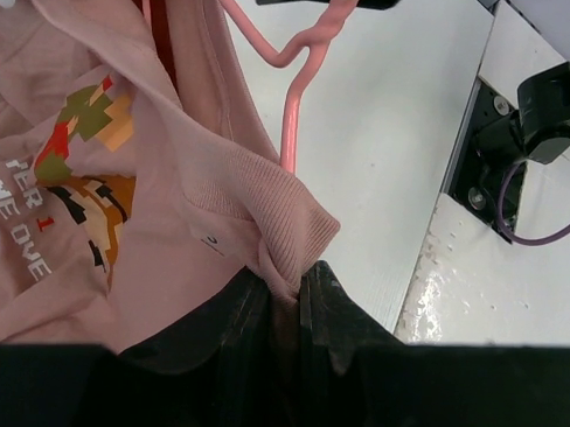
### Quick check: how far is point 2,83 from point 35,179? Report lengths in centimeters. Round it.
8 cm

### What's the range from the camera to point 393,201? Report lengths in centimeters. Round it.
50 cm

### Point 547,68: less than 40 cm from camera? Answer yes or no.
no

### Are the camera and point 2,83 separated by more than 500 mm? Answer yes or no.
no

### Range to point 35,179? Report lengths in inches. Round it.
12 in

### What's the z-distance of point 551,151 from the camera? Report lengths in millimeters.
487 mm

